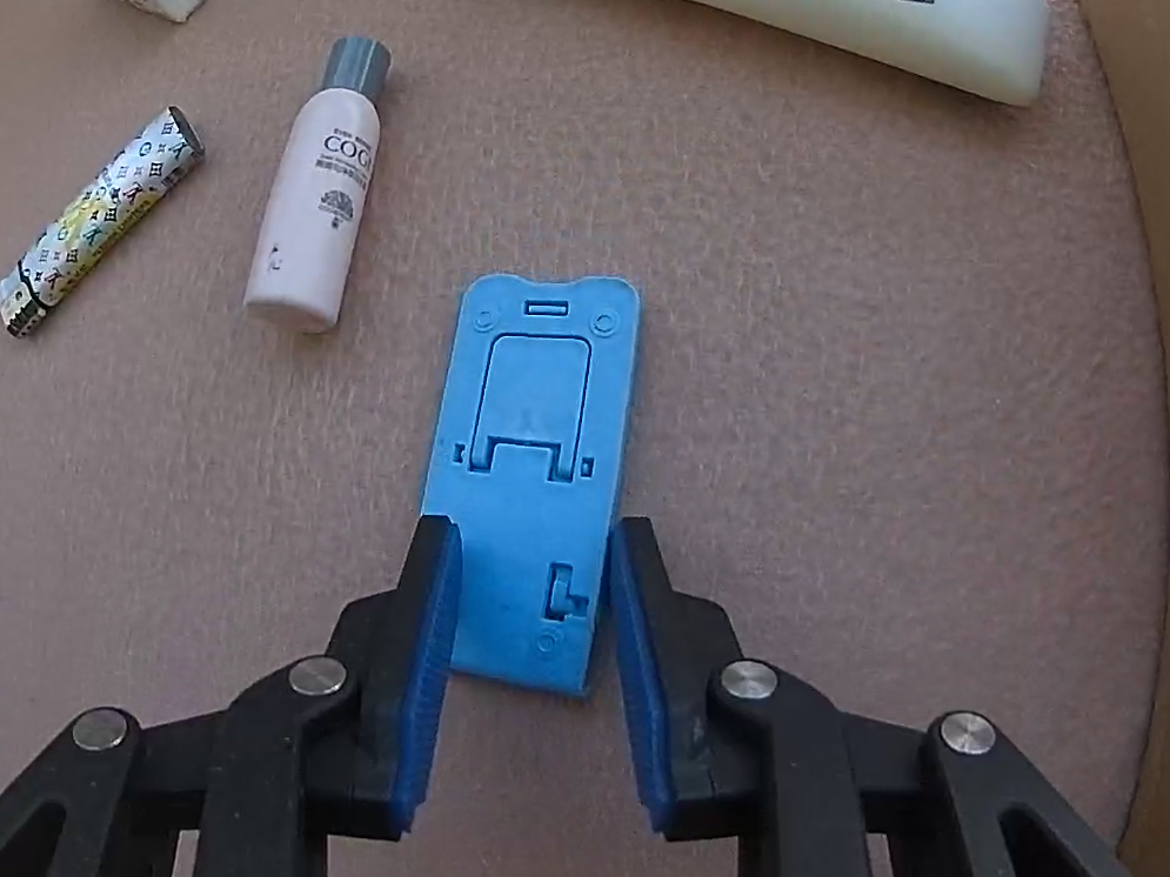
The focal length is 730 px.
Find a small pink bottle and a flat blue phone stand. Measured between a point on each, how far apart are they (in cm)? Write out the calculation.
Small pink bottle: pixel (323, 200), depth: about 14.4 cm
Flat blue phone stand: pixel (539, 412), depth: about 13.1 cm
Offset in the image plane: about 6.1 cm
Depth offset = 14.4 - 13.1 = 1.3 cm
Total distance = sqrt(offset in the image plane^2 + depth offset^2) = sqrt(6.1^2 + 1.3^2) = 6.2 cm
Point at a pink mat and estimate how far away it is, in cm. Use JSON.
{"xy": [822, 363], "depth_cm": 12.7}
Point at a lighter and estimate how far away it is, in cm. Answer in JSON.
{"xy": [106, 222], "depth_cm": 17.2}
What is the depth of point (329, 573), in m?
0.14
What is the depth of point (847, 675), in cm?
11.0
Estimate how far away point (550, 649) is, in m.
0.12
